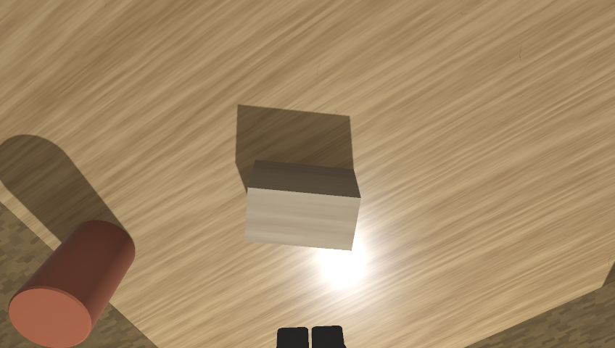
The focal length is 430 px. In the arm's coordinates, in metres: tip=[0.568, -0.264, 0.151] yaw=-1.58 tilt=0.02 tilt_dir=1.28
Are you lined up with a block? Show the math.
Block: pixel (302, 205)
Where the gripper would land: (308, 196)
Gap right in the picture ≈ -0.004 m
Gap up in the picture ≈ -0.006 m
Picture right, in the arm's axes = (cos(yaw), sin(yaw)) = (cos(-1.58), sin(-1.58)) = (-0.009, -1.000)
Picture up, in the arm's axes = (-sin(yaw), cos(yaw)) = (1.000, -0.009)
Move = gap right × picture right + gap up × picture up = -0.004 × (-0.009, -1.000) + (-0.006) × (1.000, -0.009) = (-0.006, 0.004) m
Target = tip + move = (0.568, -0.264) + (-0.006, 0.004) = (0.562, -0.260) m
Distance to move = √((-0.006)² + 0.004²) = 0.007 m
Lined up (within 0.02 m)? 0.007 < 0.02, so yes
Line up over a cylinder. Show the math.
Cylinder: pixel (72, 286)
Where the gripper would land: (308, 196)
Gap right in the picture ≈ -0.132 m
Gap up in the picture ≈ -0.038 m
Picture right, in the arm's axes = (cos(yaw), sin(yaw)) = (cos(-1.58), sin(-1.58)) = (-0.009, -1.000)
Picture up, in the arm's axes = (-sin(yaw), cos(yaw)) = (1.000, -0.009)
Move = gap right × picture right + gap up × picture up = -0.132 × (-0.009, -1.000) + (-0.038) × (1.000, -0.009) = (-0.037, 0.132) m
Target = tip + move = (0.568, -0.264) + (-0.037, 0.132) = (0.531, -0.132) m
Distance to move = √((-0.037)² + 0.132²) = 0.137 m
Already lined up (within 0.02 m)? 0.137 ≥ 0.02, so no
